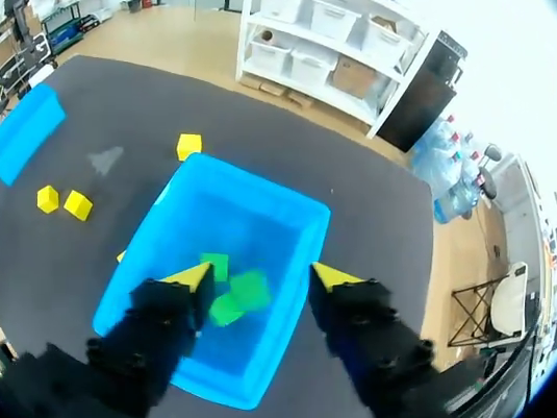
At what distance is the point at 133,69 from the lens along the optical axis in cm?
37.9

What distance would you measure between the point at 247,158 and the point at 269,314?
0.730ft

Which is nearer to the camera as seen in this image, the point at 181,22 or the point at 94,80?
the point at 94,80

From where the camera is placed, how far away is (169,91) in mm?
361

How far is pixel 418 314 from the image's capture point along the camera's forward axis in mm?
276

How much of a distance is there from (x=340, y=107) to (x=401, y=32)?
2.284ft

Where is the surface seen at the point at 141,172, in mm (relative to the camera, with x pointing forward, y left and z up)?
(283, 207, 51)

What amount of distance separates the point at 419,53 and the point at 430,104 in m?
0.378

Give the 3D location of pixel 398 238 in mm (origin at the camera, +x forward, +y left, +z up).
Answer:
(324, -197, -52)

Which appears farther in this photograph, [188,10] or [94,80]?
[188,10]

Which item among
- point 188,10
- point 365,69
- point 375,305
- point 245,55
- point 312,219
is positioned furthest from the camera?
point 188,10

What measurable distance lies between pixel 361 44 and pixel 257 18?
2.203ft

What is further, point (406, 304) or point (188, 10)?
point (188, 10)

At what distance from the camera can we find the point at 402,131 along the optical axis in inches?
53.17

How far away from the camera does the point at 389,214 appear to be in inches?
13.34

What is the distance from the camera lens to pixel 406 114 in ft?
4.004

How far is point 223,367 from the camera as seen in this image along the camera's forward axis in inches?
7.89

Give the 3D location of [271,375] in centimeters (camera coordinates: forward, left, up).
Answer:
(15.5, 0.5, -15.0)

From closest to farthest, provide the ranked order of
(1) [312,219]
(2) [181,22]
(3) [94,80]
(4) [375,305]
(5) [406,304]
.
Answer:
1. (4) [375,305]
2. (1) [312,219]
3. (5) [406,304]
4. (3) [94,80]
5. (2) [181,22]

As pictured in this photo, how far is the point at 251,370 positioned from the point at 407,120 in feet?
5.297

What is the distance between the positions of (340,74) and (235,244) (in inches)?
57.81

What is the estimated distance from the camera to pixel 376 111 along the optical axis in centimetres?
138.3

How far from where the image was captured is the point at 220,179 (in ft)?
0.811
